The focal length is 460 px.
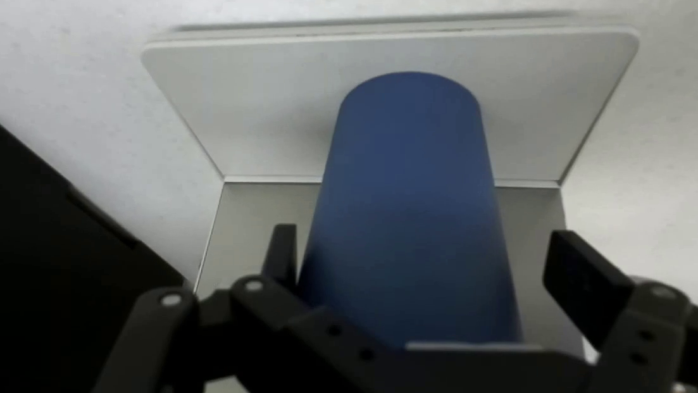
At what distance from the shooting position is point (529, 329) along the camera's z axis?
20.3 cm

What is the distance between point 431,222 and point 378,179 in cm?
2.3

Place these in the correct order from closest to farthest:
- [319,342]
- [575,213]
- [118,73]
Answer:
[319,342], [118,73], [575,213]

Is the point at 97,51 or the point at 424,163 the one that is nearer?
the point at 424,163

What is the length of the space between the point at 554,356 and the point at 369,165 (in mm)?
81

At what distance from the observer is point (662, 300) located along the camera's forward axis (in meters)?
0.114

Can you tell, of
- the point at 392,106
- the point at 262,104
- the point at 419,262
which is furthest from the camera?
the point at 262,104

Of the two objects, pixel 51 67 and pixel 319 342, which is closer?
pixel 319 342

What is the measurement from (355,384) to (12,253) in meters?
0.294

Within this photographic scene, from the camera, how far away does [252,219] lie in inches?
9.68

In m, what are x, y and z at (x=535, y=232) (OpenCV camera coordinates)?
(0.088, 0.017, 0.223)

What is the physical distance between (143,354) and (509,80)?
15.1 cm

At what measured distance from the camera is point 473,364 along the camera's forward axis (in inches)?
3.66

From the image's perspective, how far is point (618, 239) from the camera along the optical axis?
322 mm

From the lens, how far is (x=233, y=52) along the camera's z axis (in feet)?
0.581

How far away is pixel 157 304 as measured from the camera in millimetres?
104

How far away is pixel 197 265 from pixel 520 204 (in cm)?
33.0

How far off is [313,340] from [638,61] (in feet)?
0.580

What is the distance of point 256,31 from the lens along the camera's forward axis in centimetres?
17.7

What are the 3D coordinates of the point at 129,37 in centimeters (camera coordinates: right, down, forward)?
(-9.6, -7.0, 20.0)

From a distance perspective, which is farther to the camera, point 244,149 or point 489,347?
point 244,149

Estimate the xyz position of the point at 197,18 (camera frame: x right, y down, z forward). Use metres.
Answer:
(-0.062, -0.073, 0.187)

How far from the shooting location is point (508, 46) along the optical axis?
16.2cm
